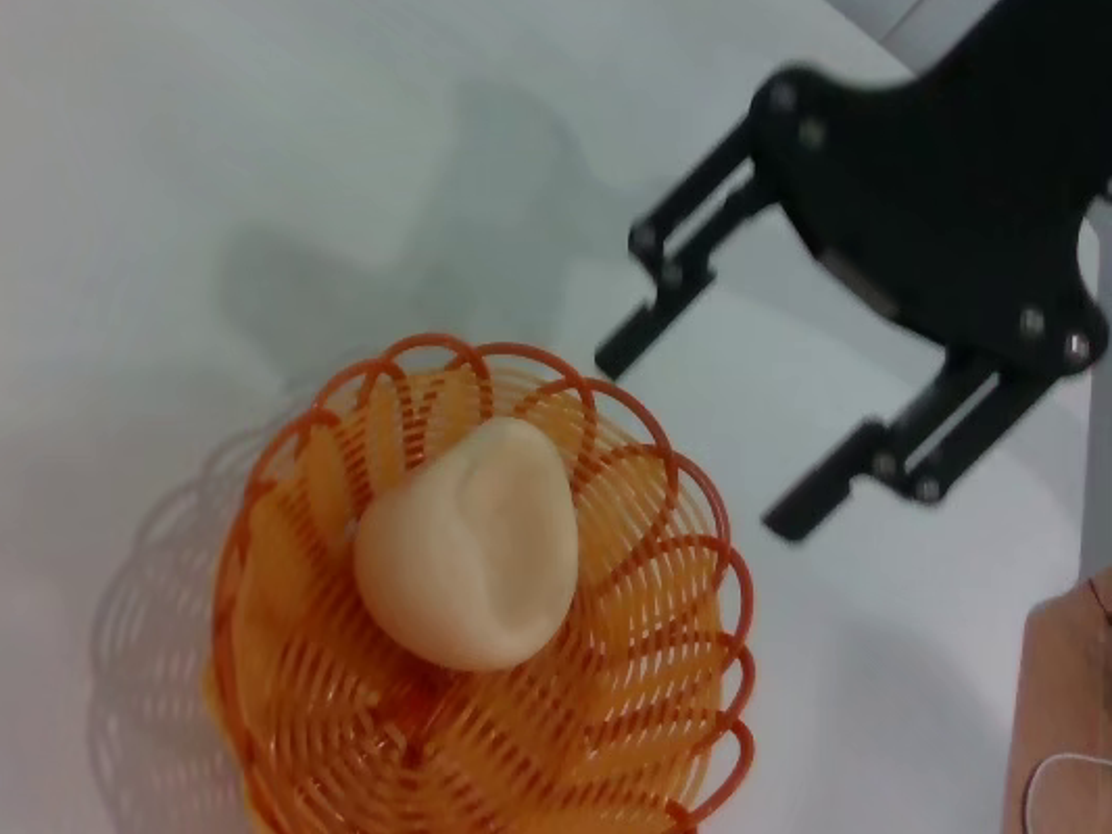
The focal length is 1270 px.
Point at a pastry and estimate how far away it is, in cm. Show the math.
Pixel: (470, 549)
Opposite edges: (383, 628), (571, 493)
Apparent size = √((571 − 383)² + (628 − 493)²) = 231 px
Actual size ≈ 6.2 cm
Depth = focal length × actual size ÷ apparent size = 1270 × 6.2 ÷ 231 = 34.1 cm
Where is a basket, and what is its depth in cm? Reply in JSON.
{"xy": [654, 720], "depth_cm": 32.8}
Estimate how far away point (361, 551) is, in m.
0.325
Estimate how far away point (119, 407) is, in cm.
34.7
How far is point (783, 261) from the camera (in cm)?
53.7
